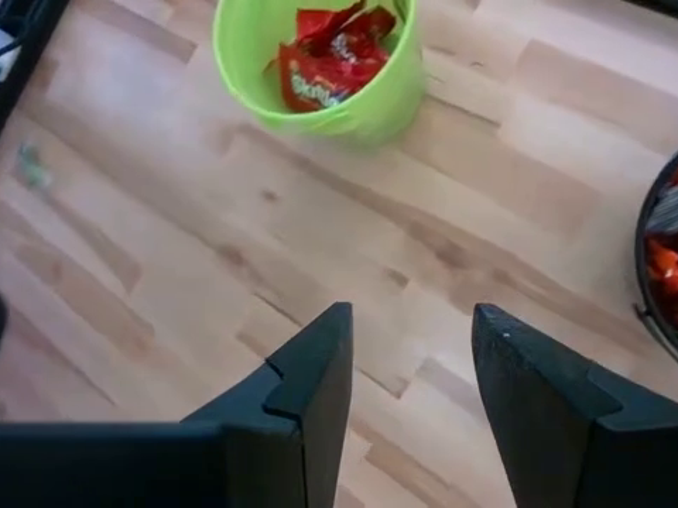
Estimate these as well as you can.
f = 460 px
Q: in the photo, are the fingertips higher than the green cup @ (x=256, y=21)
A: No
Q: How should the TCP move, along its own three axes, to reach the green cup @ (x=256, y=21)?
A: Left by 10.4 centimeters, up by 9.7 centimeters, forward by 29.0 centimeters
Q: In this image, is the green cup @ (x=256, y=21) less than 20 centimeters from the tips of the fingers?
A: No
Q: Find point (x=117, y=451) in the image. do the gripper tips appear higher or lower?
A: Higher
